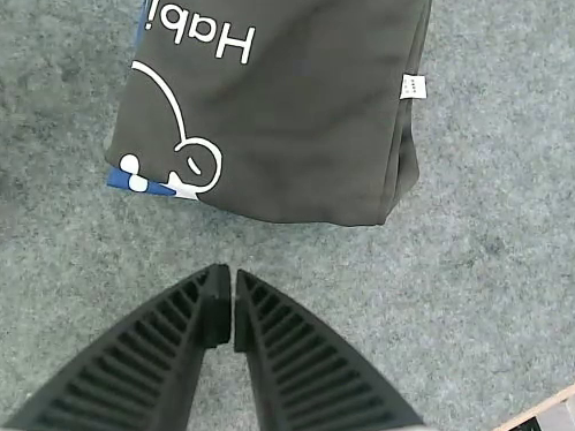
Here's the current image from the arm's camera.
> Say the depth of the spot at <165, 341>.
The spot at <165, 341> sits about 4.2 in away.
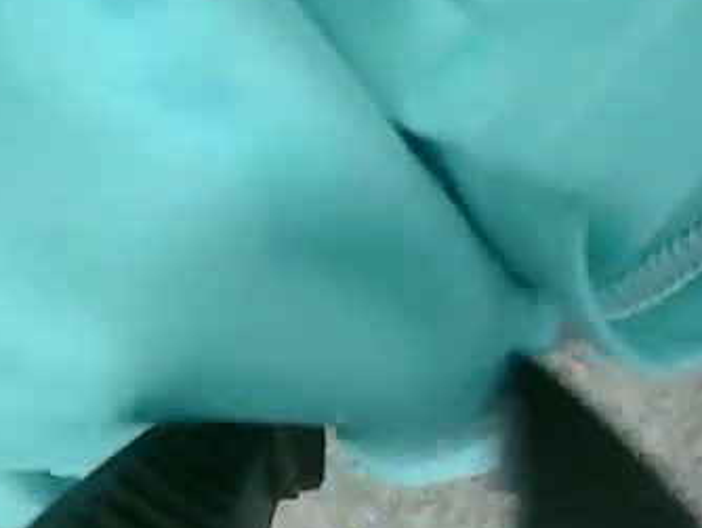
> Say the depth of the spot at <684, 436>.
The spot at <684, 436> sits about 6.5 in away.
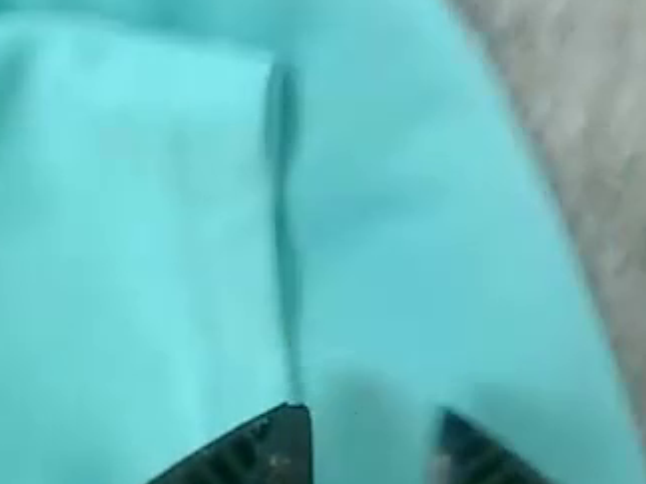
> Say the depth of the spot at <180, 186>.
The spot at <180, 186> sits about 5.4 in away.
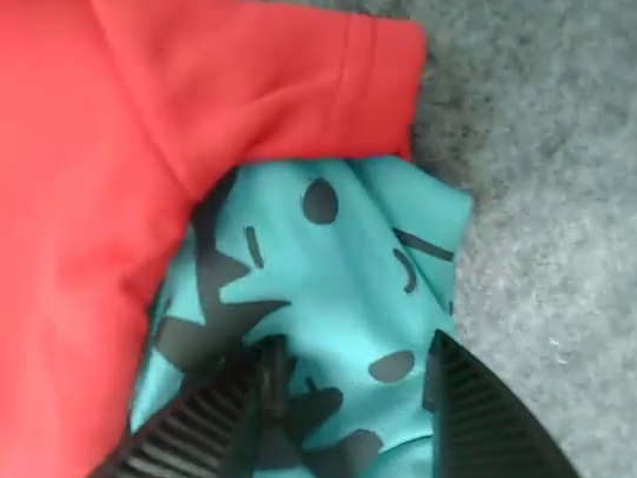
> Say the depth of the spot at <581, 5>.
The spot at <581, 5> sits about 5.0 in away.
